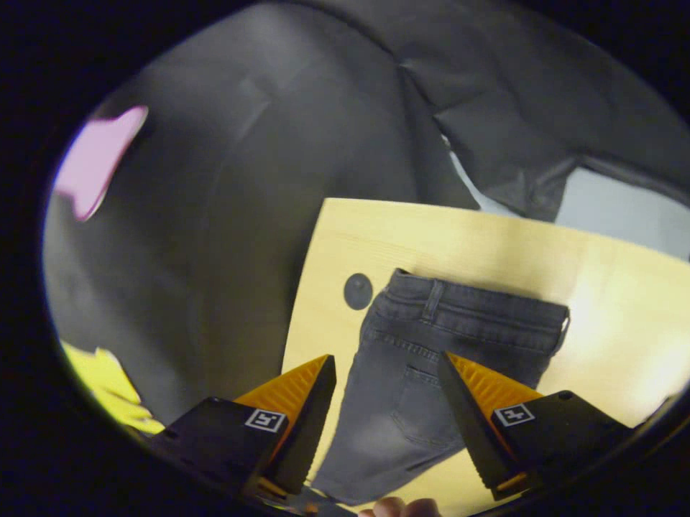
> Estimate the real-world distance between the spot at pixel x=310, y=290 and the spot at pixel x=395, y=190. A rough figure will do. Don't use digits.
Thirty-two centimetres.
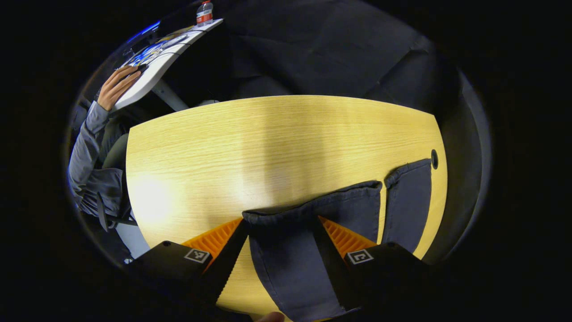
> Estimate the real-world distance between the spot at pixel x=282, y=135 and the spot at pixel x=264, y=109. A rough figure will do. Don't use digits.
Five centimetres.
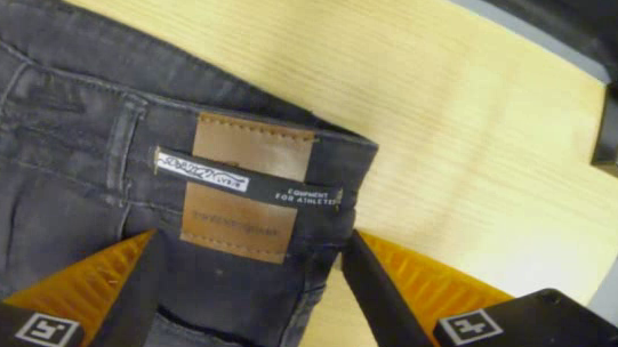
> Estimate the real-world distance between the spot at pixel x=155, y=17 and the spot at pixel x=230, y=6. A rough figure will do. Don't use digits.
Four centimetres.
